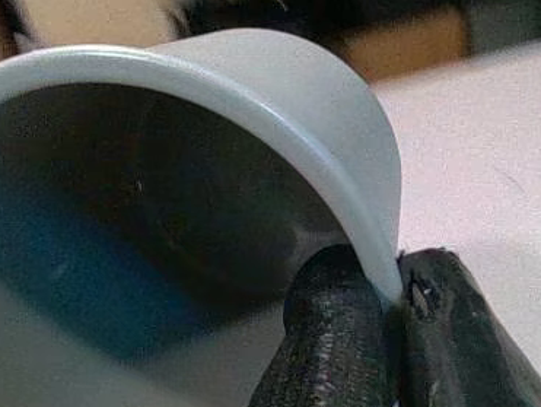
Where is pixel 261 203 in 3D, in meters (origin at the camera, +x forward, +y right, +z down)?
(0.162, -0.002, 0.000)

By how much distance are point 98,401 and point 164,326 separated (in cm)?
3.2

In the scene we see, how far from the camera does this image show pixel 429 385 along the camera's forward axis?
6.2cm

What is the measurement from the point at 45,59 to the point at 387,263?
0.171ft

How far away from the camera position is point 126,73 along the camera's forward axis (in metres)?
0.079

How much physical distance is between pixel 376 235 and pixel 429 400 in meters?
0.026

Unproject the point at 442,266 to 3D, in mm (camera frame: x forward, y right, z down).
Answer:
(82, 25, 9)

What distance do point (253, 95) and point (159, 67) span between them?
0.012 meters

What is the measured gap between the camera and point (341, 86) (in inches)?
4.33

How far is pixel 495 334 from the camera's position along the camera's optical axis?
0.067 m

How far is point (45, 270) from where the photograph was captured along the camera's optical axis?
12.6 cm

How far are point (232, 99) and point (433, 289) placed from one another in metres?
0.036

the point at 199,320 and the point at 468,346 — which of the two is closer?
the point at 468,346

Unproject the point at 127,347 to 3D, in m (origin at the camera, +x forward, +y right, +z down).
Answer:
(0.138, -0.032, 0.033)

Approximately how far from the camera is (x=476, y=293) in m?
0.076

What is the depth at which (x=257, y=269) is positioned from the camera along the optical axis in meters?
0.167

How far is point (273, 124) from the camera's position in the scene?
7.6 centimetres

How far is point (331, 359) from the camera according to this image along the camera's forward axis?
0.214 ft

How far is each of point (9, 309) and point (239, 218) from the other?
6.7 cm

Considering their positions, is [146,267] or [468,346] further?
[146,267]
